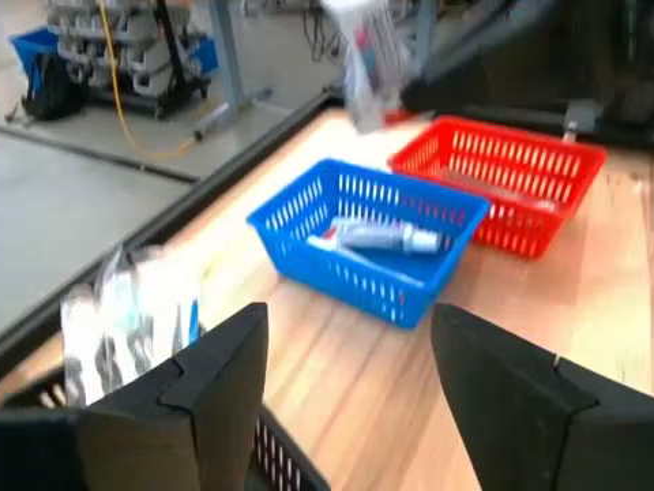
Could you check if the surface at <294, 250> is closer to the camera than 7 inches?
no
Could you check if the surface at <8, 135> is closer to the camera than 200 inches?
yes
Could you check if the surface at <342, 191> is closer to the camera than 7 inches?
no
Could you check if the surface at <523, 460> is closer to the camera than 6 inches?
yes
